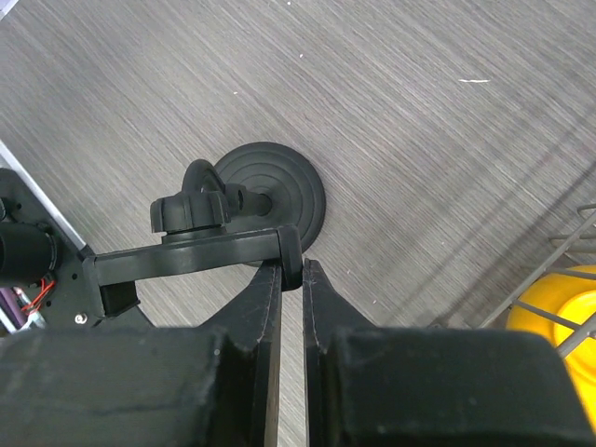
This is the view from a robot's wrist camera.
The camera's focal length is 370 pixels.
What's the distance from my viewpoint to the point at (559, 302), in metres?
0.212
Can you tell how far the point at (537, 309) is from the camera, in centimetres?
20.9
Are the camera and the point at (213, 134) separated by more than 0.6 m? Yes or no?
no
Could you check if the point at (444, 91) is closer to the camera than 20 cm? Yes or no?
no
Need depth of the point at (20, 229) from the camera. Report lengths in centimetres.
33.7
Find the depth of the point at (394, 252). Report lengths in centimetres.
32.3
